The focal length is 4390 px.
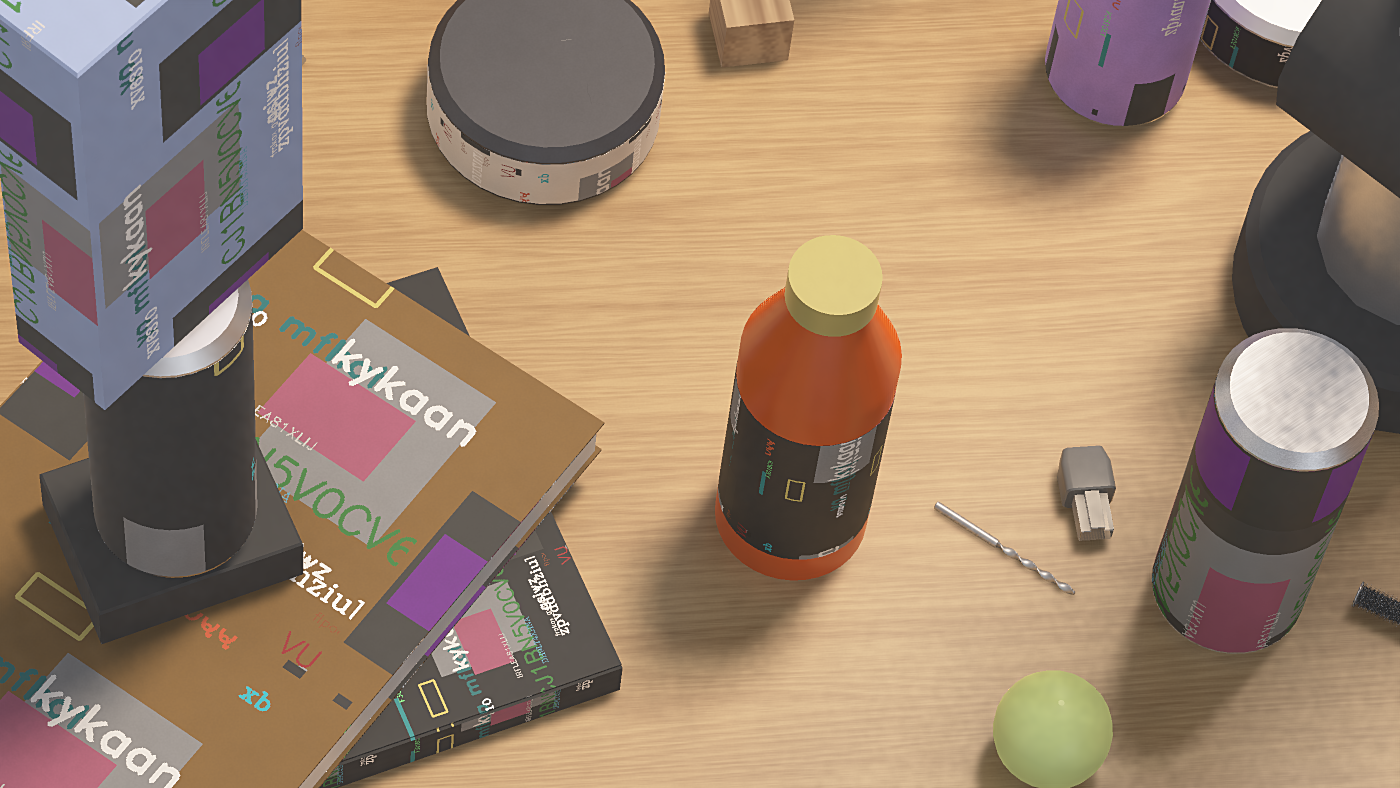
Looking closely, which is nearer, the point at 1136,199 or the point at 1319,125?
the point at 1319,125

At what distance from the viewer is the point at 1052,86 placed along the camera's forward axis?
5.304ft

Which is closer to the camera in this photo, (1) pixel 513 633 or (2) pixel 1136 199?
(1) pixel 513 633

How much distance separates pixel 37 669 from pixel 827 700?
265 mm

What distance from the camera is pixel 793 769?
147.1 centimetres

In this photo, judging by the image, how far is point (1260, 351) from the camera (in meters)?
1.411

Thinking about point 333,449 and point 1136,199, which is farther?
point 1136,199

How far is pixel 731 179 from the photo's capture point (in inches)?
62.66

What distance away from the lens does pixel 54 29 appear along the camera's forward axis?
3.809 feet

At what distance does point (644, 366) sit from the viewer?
60.94 inches

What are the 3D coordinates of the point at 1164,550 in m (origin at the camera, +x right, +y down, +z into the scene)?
(0.158, 0.053, 1.490)

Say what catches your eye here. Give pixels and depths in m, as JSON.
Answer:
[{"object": "cube", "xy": [751, 30], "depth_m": 1.600}]

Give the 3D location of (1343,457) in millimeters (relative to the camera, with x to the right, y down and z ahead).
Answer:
(205, 20, 1396)

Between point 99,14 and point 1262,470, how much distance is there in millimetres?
431

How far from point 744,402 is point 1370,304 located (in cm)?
24.5

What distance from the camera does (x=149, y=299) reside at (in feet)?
4.192

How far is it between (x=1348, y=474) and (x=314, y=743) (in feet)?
1.131

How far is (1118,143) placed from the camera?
5.290 ft
